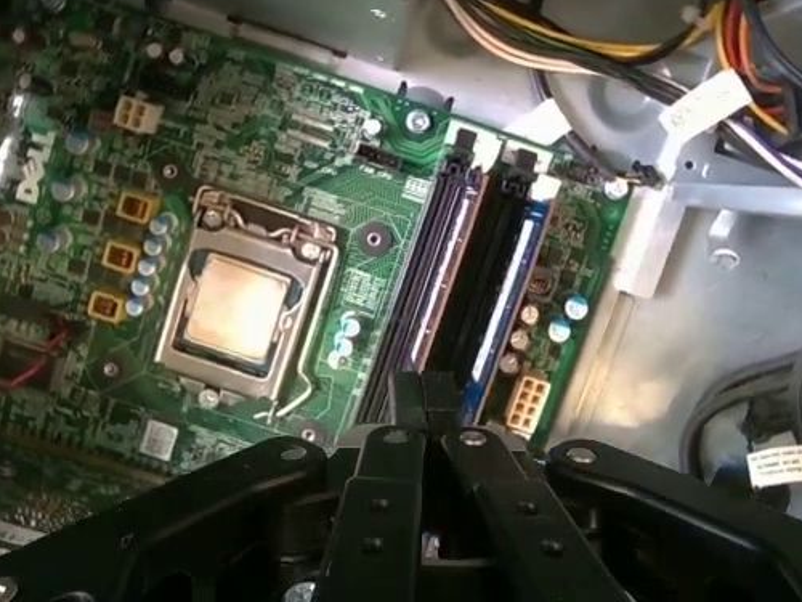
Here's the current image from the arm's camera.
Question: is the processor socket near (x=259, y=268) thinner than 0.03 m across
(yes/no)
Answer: No.

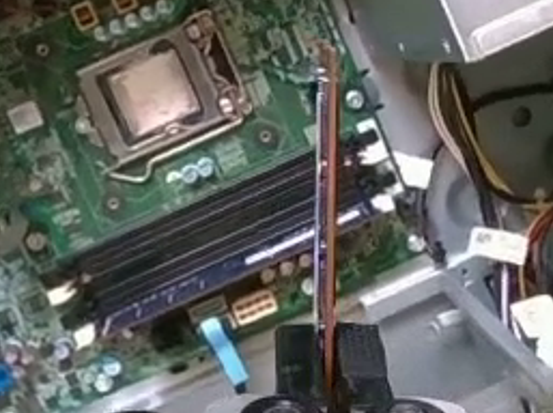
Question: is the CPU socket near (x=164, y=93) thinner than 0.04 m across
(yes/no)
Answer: No.

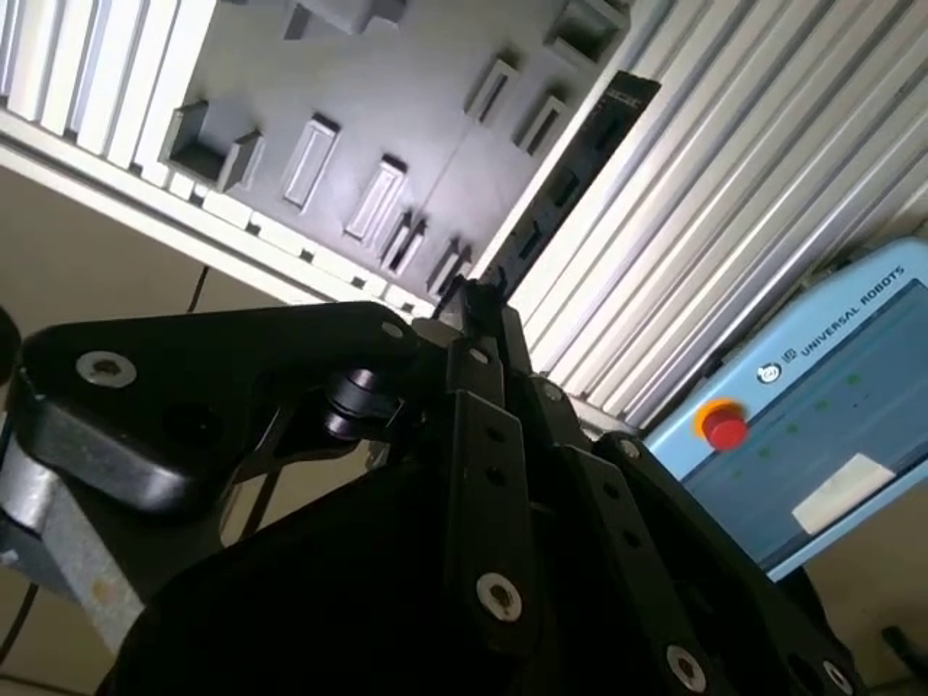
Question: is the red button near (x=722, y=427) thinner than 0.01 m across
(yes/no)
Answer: No.

